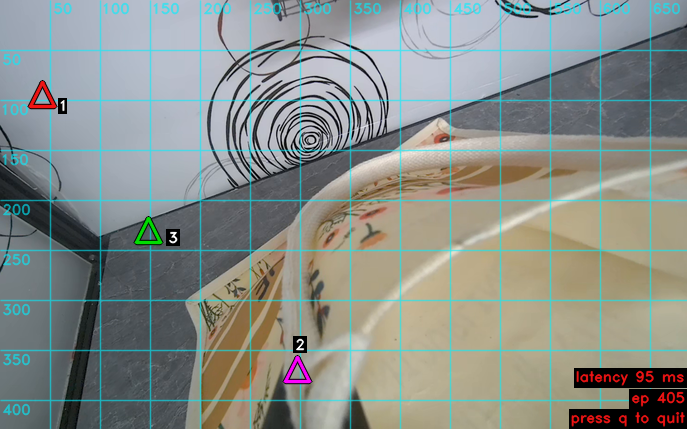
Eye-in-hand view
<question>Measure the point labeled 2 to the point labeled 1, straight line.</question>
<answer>51.0 cm</answer>
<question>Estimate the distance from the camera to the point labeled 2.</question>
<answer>8.6 cm</answer>
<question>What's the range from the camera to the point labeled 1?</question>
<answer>36.7 cm</answer>
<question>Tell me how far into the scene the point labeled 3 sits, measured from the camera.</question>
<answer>50.9 cm</answer>
